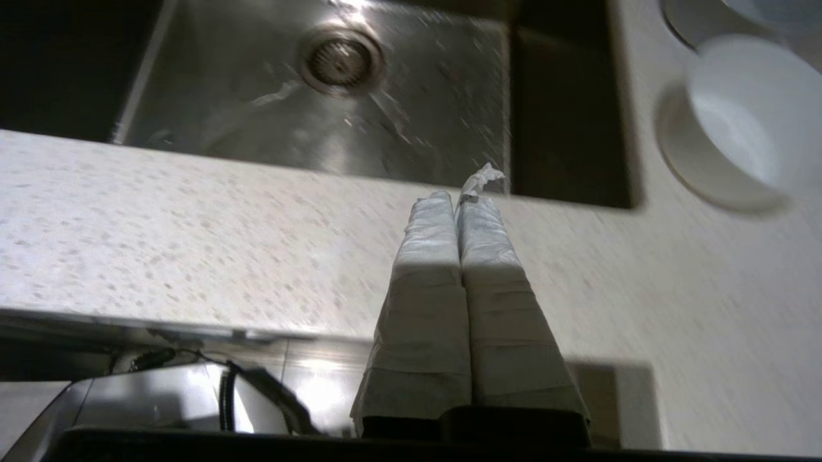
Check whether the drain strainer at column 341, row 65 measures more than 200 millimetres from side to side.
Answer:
No
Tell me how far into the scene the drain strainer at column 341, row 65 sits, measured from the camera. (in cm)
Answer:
It's 56.3 centimetres away.
